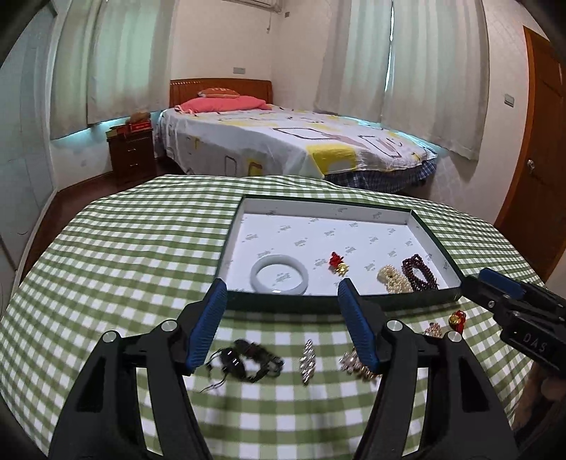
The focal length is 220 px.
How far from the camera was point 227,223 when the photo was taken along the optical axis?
1.152 ft

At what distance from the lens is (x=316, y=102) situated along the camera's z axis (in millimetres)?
2023

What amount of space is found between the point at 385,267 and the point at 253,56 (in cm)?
298.1

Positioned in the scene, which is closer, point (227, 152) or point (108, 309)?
point (108, 309)

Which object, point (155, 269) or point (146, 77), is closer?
point (155, 269)

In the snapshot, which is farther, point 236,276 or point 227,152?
point 227,152

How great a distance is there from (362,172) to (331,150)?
200mm

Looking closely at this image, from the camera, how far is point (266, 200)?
37.0cm

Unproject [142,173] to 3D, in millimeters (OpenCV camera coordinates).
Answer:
(-1332, -524, 1709)

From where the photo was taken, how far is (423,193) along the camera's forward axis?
155.7cm

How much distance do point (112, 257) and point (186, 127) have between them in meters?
1.249

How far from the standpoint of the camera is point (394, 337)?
0.065m

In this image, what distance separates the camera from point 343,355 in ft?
0.588

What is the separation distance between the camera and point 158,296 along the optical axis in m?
0.214

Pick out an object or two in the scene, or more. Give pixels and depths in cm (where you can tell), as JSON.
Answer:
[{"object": "silver clip", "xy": [307, 361], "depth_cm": 17.2}, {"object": "small dark cabinet", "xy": [133, 156], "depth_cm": 157.1}, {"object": "black cord bracelet", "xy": [248, 359]}]

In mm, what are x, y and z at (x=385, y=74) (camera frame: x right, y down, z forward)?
(884, -1330, 1375)

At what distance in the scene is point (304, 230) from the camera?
34.7cm

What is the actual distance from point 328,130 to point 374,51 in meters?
1.267
